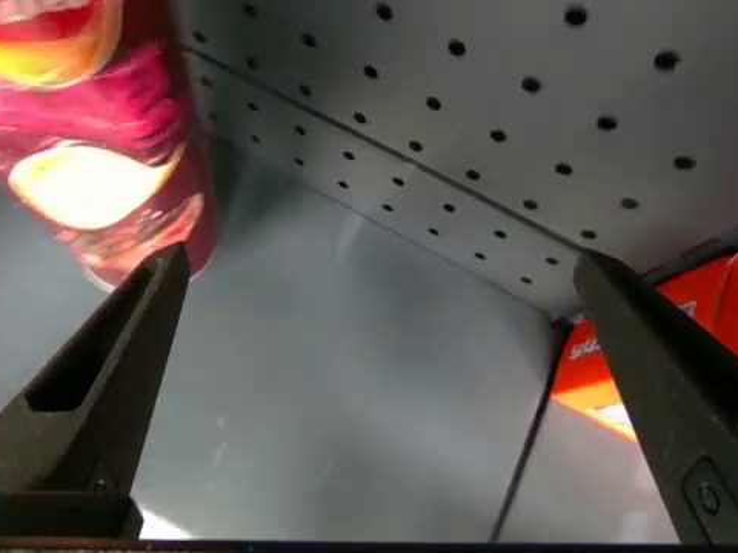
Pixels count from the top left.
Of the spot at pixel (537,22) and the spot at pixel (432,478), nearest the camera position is the spot at pixel (537,22).
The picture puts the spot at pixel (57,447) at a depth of 6.6 cm.
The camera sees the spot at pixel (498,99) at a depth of 15.8 cm.
